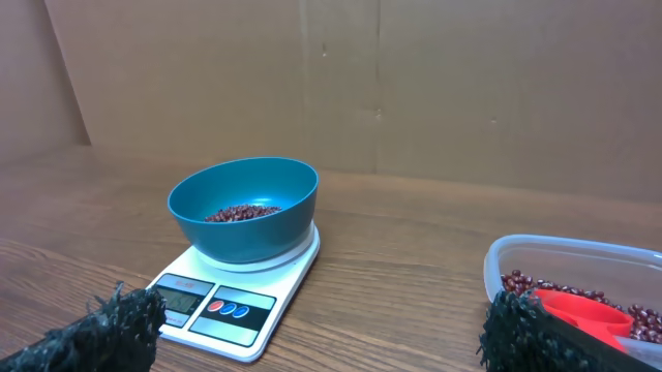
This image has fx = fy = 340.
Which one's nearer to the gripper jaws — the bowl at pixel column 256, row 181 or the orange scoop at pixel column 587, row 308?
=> orange scoop
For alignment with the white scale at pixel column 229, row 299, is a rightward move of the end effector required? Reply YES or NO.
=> NO
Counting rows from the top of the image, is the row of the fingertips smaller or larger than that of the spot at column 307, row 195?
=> larger
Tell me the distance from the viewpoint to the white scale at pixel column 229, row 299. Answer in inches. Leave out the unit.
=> 13.1
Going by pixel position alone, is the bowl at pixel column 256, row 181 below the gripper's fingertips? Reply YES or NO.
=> NO
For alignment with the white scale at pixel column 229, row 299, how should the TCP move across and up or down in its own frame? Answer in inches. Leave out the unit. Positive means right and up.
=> [-3.9, -6.7]
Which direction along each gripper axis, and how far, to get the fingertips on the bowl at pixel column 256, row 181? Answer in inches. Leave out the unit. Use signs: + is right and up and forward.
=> [-4.0, -4.6, 13.7]
